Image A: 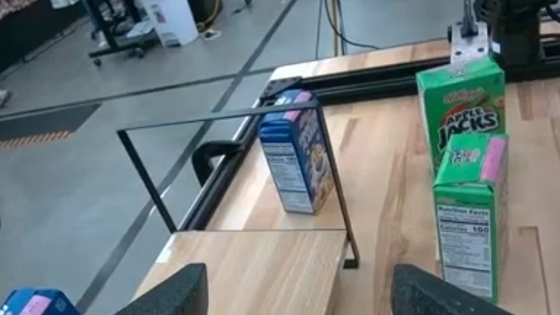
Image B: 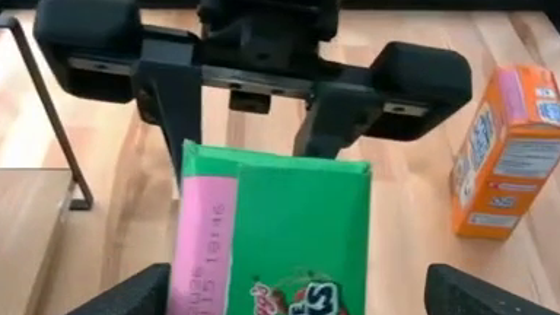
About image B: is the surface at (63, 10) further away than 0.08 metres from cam Yes.
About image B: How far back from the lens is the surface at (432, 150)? The surface at (432, 150) sits about 0.5 metres away.
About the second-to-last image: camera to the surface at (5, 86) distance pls Its depth is about 5.0 metres.
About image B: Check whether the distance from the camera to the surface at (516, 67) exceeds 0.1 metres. Yes.
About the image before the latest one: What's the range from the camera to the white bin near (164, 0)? 4.1 metres or so.
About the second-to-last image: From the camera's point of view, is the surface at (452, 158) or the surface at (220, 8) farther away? Farther: the surface at (220, 8)
